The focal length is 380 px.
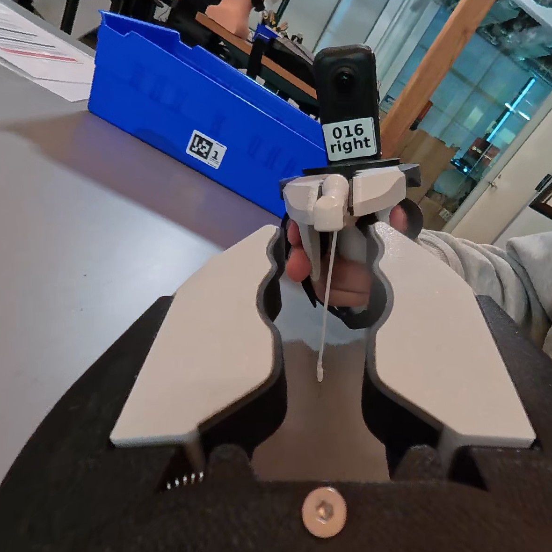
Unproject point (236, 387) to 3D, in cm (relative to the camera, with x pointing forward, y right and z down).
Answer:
(7.4, -0.6, 2.1)

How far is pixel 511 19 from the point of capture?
168.05 inches

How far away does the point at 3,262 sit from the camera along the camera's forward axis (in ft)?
0.759

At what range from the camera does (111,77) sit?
418 millimetres

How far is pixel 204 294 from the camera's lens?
3.85 inches

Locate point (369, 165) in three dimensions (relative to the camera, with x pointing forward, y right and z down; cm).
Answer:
(24.3, 6.5, -7.5)

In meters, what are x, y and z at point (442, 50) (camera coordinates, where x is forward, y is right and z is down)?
(2.361, 1.163, -1.556)

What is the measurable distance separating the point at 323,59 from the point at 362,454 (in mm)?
263

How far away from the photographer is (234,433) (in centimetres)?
7.1

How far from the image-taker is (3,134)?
33.0cm

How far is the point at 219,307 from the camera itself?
0.094 metres

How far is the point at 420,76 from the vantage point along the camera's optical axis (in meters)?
2.457

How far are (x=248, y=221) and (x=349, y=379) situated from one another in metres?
0.213

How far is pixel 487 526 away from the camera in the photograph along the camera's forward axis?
4.7cm
